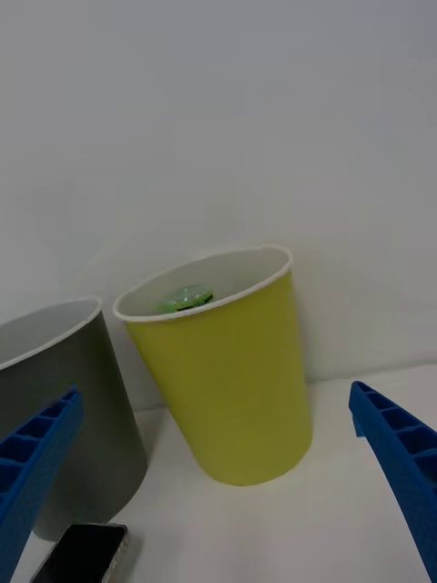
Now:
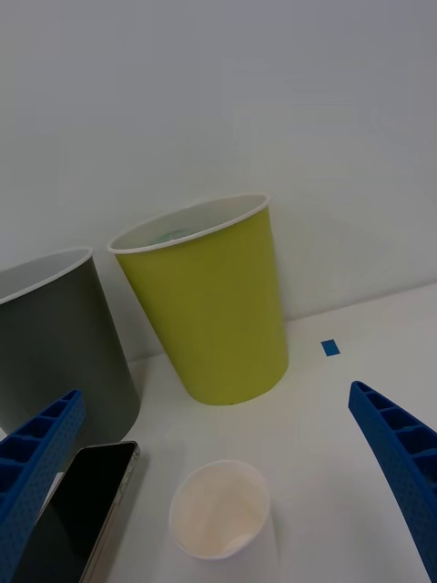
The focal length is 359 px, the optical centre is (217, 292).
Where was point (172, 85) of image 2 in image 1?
[195, 131]
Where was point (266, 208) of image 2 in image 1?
[287, 272]
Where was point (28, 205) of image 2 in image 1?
[49, 249]
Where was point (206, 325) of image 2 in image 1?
[213, 400]
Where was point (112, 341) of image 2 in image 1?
[116, 402]
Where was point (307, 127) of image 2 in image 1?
[342, 175]
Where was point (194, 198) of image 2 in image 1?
[216, 247]
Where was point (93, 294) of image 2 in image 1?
[96, 354]
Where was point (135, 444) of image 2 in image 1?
[125, 529]
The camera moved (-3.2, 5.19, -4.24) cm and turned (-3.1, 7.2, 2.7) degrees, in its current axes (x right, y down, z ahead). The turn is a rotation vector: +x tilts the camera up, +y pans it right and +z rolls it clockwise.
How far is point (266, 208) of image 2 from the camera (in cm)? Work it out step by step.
Match in image 1: (287, 272)
Lens distortion: small
Without the rotation = (287, 272) rotated by (3.1, -7.2, -2.7) degrees = (240, 251)
Shift in y = 251 − 208 = 43 px
Pixels from centre = 251 − 292 = -41 px
Depth = (focal length × move down − pixels from centre × move ahead) / shift = (359 × 5.19 − (-41) × (-4.24)) / 43 = (1863.21 − 173.84) / 43 = 1689.37 / 43 = 39.3 cm
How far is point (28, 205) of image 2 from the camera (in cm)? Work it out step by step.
Match in image 1: (49, 249)
Lens distortion: small
Without the rotation = (49, 249) rotated by (3.1, -7.2, -2.7) degrees = (-14, 235)
Shift in x = -14 − 28 = -42 px
Pixels from centre = -14 − 217 = -231 px
Depth = (focal length × move right − pixels from centre × move ahead) / shift = (359 × (-3.2) − (-231) × (-4.24)) / (-42) = (-1148.8 − 979.44) / (-42) = -2128.24 / (-42) = 50.7 cm
